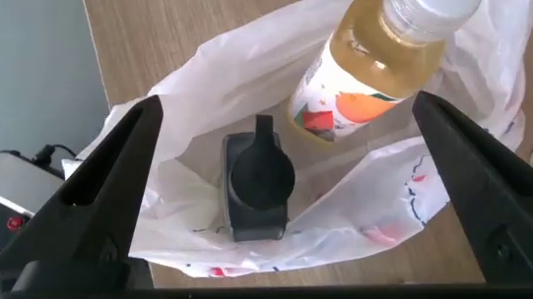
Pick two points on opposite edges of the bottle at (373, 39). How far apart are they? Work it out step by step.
True size ≈ 6.1 cm
Edge pixels: (342, 19), (430, 76)
Size in the image = √((430 - 342)² + (76 - 19)²) = 105 px
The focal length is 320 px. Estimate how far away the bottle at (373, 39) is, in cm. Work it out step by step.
Distance = focal length × true size / size in the image = 320 × 6.1 / 105 = 18.6 cm
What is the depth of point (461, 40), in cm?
28.1
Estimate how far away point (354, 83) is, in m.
0.19
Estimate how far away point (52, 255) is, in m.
0.06
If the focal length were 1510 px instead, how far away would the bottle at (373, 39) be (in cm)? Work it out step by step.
Distance = focal length × true size / size in the image = 1510 × 6.1 / 105 = 87.7 cm
